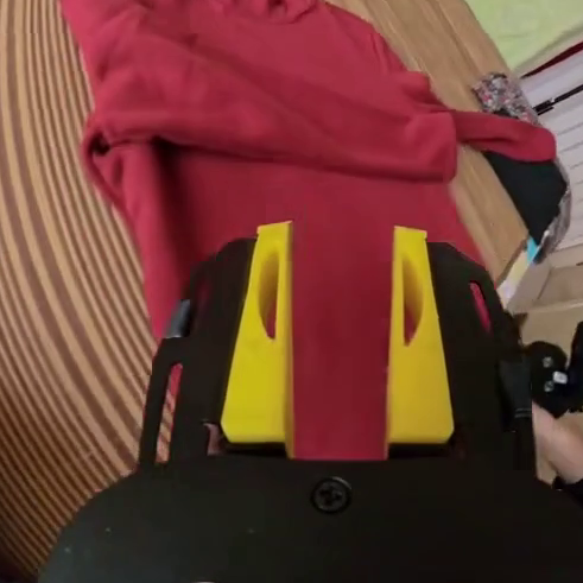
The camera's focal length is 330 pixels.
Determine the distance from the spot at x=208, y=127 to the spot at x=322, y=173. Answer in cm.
~15.3 centimetres
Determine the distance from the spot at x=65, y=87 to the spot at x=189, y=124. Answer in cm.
~14.5 centimetres
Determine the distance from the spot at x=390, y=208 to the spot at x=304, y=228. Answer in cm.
~14.7 centimetres
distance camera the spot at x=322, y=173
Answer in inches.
15.2 inches.
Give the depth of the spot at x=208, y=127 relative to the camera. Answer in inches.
Somewhere near 11.4 inches.
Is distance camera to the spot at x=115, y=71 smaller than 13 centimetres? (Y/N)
N
